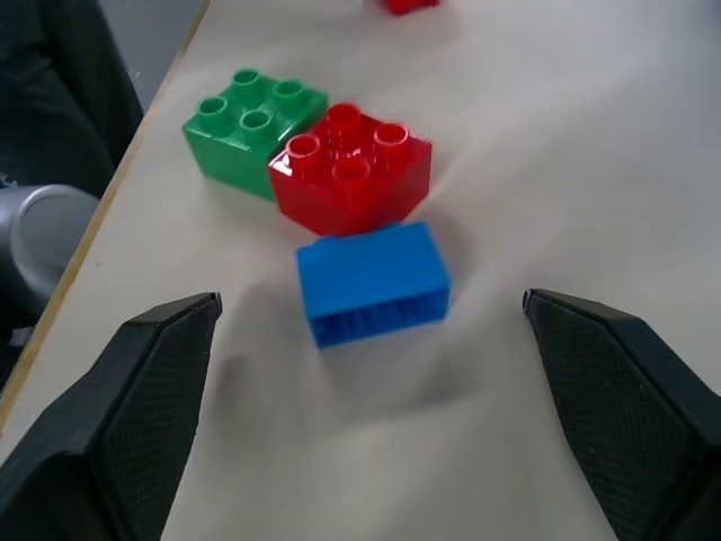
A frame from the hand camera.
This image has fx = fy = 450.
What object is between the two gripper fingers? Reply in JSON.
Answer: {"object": "blue toy brick"}
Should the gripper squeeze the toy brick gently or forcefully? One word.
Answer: Gently
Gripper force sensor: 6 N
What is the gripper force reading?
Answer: 6 N
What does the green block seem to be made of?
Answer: It seems to be made of hard plastic.
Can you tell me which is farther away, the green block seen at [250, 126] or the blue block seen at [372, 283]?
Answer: The green block
